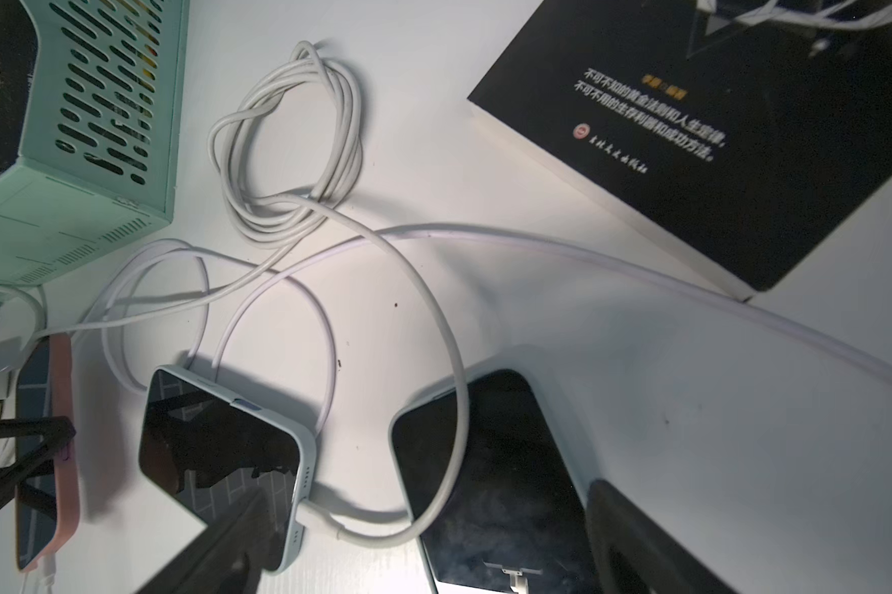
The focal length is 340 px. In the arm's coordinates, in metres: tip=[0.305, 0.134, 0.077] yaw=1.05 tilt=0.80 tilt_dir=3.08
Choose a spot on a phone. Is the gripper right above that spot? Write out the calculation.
Phone: at (217, 447)
Going straight down, the gripper lands at: (477, 459)
Gap right in the image ≈ -0.158 m
Gap up in the image ≈ -0.005 m (measured parallel to the ground, though from here the point appears above the landing spot)
Image right, in the arm's axes = (cos(yaw), sin(yaw)) = (cos(1.05), sin(1.05)) = (0.498, 0.867)
Image up, in the arm's axes = (-sin(yaw), cos(yaw)) = (-0.867, 0.498)
Move = gap right · image right + gap up · image up = -0.158 · (0.498, 0.867) + (-0.005) · (-0.867, 0.498) = (-0.074, -0.139) m
New position = tip + move = (0.305, 0.134) + (-0.074, -0.139) = (0.231, -0.005) m
Distance to move = √((-0.074)² + (-0.139)²) = 0.157 m
Lined up (within 0.02 m)? 0.157 ≥ 0.02, so no
